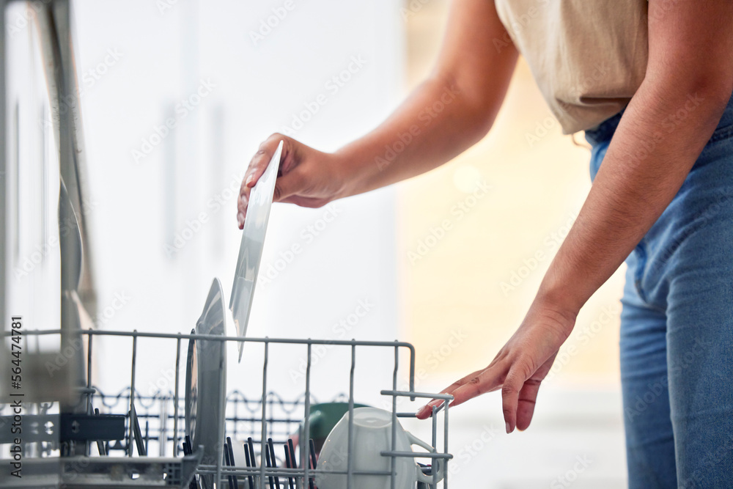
The white plate at (x=251, y=246) lies at roughly 986 mm from the camera.
The distance from the camera to the point at (x=448, y=92) is 1467 mm.
The depth of the point at (x=56, y=40) is 820 mm.
The point at (x=7, y=89) lies at roughly 757 mm from the camera.
